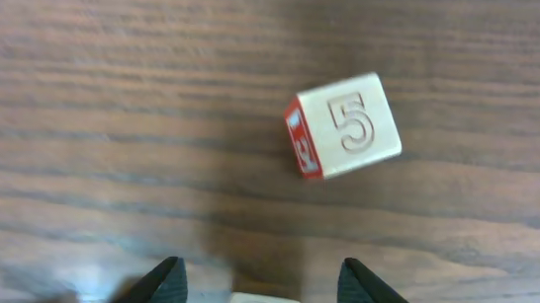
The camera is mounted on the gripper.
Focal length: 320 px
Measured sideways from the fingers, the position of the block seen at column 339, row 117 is 0.028 m right.
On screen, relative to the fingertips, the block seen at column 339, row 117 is higher.
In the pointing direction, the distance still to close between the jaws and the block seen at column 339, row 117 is 0.033 m.
